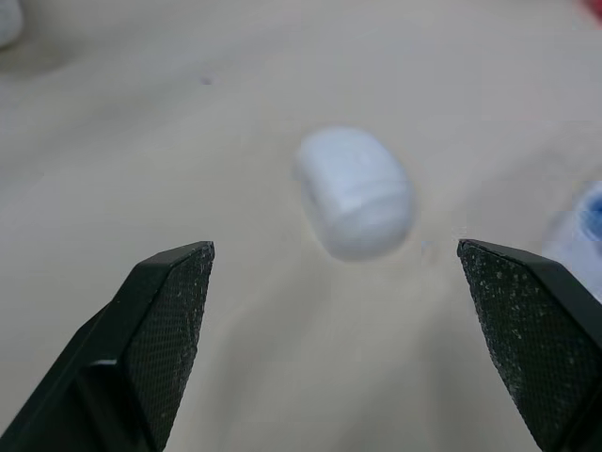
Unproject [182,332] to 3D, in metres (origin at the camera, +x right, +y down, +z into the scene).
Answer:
(-0.026, 0.022, 0.077)

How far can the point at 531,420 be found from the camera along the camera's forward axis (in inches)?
2.78

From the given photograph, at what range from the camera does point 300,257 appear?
15.6 cm

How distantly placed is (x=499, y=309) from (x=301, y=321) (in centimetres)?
7.6

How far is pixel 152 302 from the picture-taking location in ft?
0.209

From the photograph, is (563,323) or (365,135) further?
(365,135)

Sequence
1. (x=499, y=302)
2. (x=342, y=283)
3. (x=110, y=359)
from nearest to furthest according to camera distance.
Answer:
1. (x=110, y=359)
2. (x=499, y=302)
3. (x=342, y=283)

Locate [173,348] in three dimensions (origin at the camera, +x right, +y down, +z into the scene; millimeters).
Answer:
(-26, 24, 72)

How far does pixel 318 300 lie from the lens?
147 mm

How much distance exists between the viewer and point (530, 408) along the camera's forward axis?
0.071 m

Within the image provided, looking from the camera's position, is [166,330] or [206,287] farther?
[206,287]

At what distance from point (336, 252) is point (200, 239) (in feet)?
0.190

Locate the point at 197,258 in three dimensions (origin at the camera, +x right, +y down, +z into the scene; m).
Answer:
(-0.027, 0.008, 0.092)

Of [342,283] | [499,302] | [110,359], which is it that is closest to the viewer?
[110,359]

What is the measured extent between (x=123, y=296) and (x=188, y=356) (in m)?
0.024

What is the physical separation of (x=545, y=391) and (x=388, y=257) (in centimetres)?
9.6

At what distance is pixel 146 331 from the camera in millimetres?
61

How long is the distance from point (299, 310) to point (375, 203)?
0.054 metres

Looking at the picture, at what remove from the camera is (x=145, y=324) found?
0.061 m

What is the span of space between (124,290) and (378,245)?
112 millimetres

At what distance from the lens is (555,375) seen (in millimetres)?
63

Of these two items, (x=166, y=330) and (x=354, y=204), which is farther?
(x=354, y=204)

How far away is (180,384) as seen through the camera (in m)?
0.077
